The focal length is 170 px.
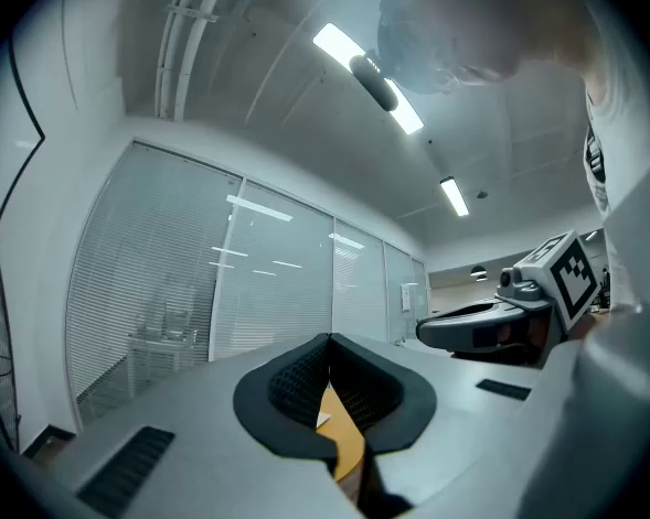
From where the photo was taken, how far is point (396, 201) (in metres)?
3.327

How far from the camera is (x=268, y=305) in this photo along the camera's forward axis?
141.0 centimetres

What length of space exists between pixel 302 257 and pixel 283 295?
456mm

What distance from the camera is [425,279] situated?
3.922 m

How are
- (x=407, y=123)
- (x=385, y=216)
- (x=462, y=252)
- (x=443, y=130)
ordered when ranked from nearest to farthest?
(x=407, y=123)
(x=443, y=130)
(x=385, y=216)
(x=462, y=252)

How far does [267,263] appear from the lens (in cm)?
148.3

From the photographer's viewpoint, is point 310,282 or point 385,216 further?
point 385,216

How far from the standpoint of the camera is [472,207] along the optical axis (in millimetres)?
3229

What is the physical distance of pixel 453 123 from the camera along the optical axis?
1.763m

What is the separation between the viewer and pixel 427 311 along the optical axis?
3.700 metres

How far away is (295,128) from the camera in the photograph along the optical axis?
198.8cm

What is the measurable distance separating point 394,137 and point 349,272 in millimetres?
2232

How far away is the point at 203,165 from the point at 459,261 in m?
5.138

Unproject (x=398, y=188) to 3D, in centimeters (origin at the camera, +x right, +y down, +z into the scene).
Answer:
(149.0, -141.9, 302.8)

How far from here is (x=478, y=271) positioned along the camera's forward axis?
11.900 ft

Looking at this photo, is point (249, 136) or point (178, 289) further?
point (249, 136)

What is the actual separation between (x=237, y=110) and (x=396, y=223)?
343.4 cm

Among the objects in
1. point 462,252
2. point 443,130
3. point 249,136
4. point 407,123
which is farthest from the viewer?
point 462,252

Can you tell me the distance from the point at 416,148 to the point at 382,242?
1745 millimetres

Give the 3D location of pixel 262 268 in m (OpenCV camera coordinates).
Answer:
(-0.562, 0.081, 1.440)

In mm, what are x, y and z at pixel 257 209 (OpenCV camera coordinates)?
(-649, -476, 1503)

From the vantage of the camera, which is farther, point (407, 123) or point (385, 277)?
point (385, 277)

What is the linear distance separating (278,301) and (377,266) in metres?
1.718
